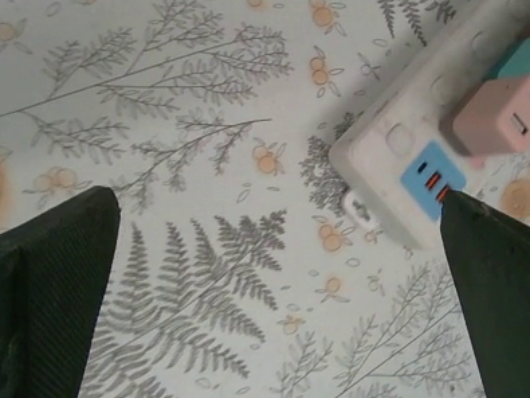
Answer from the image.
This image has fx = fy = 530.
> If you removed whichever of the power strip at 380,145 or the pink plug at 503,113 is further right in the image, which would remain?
the power strip
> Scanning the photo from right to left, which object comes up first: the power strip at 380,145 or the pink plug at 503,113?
the pink plug
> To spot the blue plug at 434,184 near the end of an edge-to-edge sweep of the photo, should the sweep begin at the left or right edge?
left
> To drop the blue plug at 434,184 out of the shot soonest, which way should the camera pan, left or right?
left
